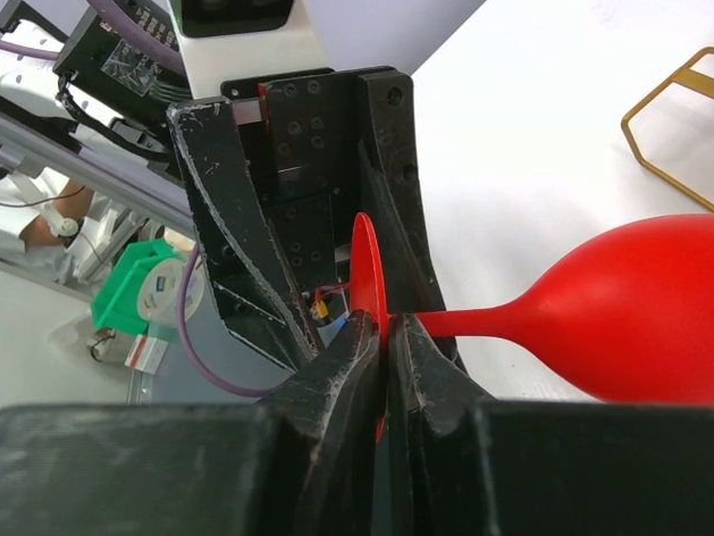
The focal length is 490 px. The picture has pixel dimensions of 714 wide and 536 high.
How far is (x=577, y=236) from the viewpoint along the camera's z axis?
37.7 centimetres

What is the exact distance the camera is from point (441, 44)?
0.70 m

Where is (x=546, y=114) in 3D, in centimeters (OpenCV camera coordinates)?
(18.3, -14.8, 45.7)

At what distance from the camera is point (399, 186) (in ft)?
0.66

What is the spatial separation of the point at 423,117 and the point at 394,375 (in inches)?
21.35

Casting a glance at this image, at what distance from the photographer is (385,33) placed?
0.68 meters

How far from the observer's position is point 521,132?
471mm

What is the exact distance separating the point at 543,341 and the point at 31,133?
70.2cm

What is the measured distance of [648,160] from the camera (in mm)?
360

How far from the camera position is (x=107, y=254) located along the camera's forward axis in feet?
4.47

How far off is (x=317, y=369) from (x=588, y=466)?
0.233 feet

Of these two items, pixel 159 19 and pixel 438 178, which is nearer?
pixel 159 19

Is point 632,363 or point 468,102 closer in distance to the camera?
point 632,363

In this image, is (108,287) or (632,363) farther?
(108,287)

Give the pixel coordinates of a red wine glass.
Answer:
[710,313]

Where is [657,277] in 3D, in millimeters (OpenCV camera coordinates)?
(96, 3, 149)

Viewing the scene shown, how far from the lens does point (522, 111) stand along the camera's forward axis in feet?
1.58

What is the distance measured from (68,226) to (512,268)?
4.506 feet
